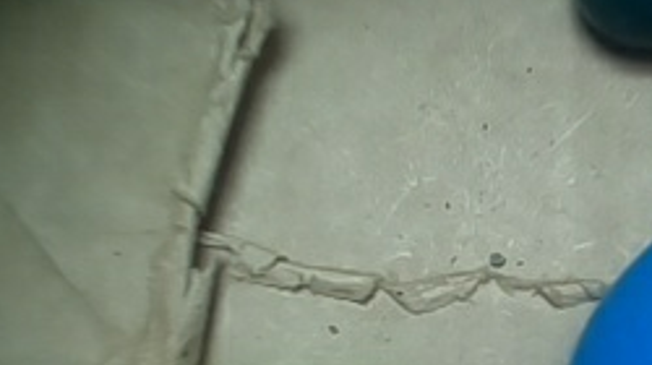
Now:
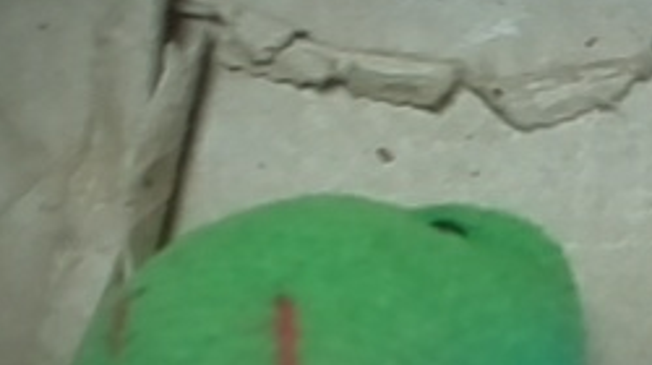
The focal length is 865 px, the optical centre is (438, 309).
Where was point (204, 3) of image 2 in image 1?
[219, 240]
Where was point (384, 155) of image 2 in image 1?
[333, 330]
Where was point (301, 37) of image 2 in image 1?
[281, 260]
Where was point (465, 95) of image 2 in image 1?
[381, 293]
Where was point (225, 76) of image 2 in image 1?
[234, 284]
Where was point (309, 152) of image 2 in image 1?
[288, 329]
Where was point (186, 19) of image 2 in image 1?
[207, 248]
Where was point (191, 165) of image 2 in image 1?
[217, 339]
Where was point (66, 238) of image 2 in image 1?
out of view
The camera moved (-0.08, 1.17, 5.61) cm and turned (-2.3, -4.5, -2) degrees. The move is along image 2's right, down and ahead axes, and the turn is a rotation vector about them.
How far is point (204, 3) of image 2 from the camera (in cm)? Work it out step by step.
In image 1: (219, 240)
Lens distortion: small
Corrected for the turn = (219, 240) rotated by (2.3, 4.5, 2) degrees = (292, 200)
Disparity in y = 200 - 3 = 197 px
Pixels from centre = 200 - 309 = -109 px
Depth = (focal length · move down - pixels from centre · move ahead) / disparity = (865 · 1.17 - (-109) · 5.61) / 197 = (1012.05 - (-611.49)) / 197 = 1623.54 / 197 = 8.2 cm
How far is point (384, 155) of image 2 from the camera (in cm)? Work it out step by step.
In image 1: (333, 330)
Lens distortion: small
Corrected for the turn = (333, 330) rotated by (2.3, 4.5, 2) degrees = (401, 293)
Disparity in y = 293 - 155 = 138 px
Pixels from centre = 293 - 309 = -16 px
Depth = (focal length · move down - pixels from centre · move ahead) / disparity = (865 · 1.17 - (-16) · 5.61) / 138 = (1012.05 - (-89.76)) / 138 = 1101.81 / 138 = 8.0 cm
